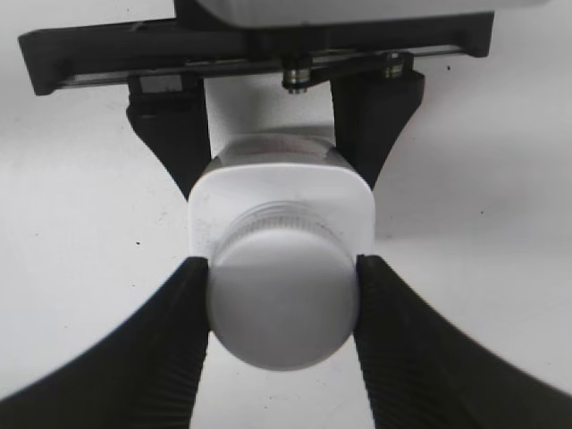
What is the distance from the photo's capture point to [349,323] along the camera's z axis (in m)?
0.109

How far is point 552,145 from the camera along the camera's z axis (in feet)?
0.713

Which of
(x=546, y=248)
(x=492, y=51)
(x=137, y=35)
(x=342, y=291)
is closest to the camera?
(x=342, y=291)

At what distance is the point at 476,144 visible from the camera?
21.9 cm

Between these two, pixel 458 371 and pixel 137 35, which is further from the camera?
pixel 137 35

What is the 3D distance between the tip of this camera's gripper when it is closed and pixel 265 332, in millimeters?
16

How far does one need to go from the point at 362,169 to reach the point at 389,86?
1.32 inches

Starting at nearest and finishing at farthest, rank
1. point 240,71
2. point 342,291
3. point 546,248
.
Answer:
point 342,291
point 240,71
point 546,248

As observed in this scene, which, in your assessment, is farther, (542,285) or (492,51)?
(542,285)

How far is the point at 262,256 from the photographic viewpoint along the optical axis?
103mm

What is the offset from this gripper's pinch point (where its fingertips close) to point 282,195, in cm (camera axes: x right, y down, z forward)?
(0.0, -2.6, 0.3)

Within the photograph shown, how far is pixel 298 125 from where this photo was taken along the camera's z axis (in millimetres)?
219

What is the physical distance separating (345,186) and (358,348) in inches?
1.76

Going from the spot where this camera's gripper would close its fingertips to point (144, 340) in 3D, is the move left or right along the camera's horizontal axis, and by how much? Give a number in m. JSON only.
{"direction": "left", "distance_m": 0.025}

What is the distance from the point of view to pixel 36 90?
0.140 m

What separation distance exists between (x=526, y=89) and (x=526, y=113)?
1.1 cm

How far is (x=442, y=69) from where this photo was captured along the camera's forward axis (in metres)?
0.211

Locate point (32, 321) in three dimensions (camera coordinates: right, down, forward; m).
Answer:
(-0.143, 0.069, 0.247)

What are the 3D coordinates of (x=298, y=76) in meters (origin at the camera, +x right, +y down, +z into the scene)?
(0.003, -0.036, 0.131)

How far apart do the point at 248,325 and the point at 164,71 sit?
0.289 feet

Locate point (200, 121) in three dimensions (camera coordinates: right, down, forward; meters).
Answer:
(-0.029, -0.025, 0.145)

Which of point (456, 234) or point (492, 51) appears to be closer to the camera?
point (492, 51)

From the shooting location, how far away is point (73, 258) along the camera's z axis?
238 millimetres

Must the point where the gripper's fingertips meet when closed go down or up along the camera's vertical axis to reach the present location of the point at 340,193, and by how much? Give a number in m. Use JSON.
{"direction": "up", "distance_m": 0.027}

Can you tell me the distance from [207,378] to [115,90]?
0.164 metres

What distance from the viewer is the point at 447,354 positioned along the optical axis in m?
0.074

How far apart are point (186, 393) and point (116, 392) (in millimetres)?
35
